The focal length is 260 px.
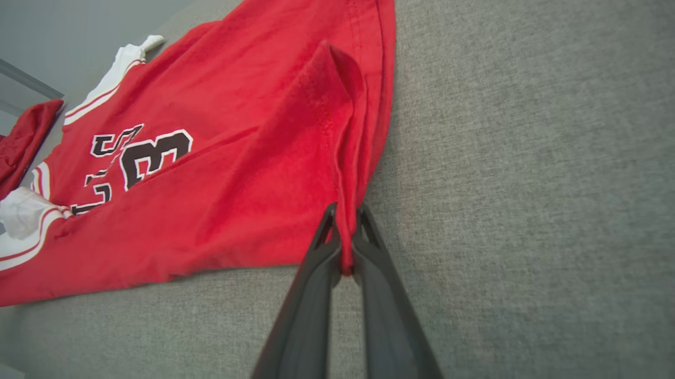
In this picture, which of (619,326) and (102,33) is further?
(102,33)

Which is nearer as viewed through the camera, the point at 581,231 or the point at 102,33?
the point at 581,231

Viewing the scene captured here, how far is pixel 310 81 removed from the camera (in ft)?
0.414

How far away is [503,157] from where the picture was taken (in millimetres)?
104

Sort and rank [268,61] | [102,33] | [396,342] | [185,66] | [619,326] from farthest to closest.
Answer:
[102,33]
[185,66]
[268,61]
[619,326]
[396,342]

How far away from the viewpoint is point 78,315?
188mm

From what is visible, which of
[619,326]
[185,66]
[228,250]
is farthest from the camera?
[185,66]

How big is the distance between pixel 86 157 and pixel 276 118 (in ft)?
0.772

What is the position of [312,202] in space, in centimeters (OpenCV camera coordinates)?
(-1.3, 0.7, 12.6)

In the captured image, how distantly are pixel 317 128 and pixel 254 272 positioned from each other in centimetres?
8.1

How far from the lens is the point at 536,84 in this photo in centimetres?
10.6

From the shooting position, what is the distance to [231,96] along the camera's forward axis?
6.74 inches

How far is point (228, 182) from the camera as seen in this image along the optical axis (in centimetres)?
14.1

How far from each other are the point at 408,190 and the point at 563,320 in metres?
0.070

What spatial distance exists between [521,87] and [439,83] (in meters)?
0.034

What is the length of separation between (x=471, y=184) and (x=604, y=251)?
4.8 cm

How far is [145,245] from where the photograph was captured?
0.539ft

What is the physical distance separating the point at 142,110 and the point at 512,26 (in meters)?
0.277

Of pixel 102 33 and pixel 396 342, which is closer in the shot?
pixel 396 342

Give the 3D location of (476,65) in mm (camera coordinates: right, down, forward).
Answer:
(64, -57, 119)

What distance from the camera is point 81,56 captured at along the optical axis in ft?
2.117

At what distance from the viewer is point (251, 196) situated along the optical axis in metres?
0.140

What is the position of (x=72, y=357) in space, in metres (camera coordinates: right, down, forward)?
(-0.199, 0.127, 0.179)
